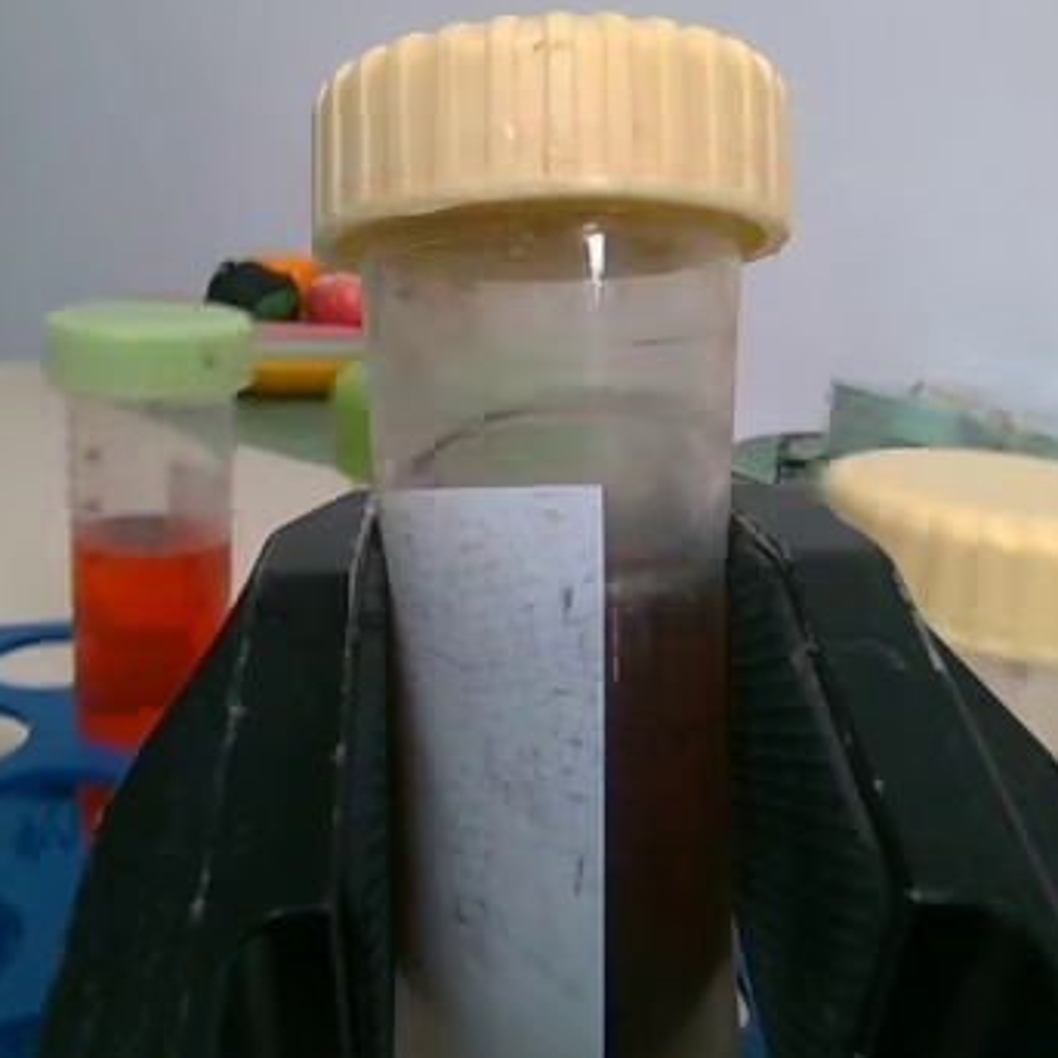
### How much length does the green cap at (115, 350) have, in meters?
Estimated 0.036 m.

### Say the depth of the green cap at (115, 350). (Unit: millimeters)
Depth: 207 mm.

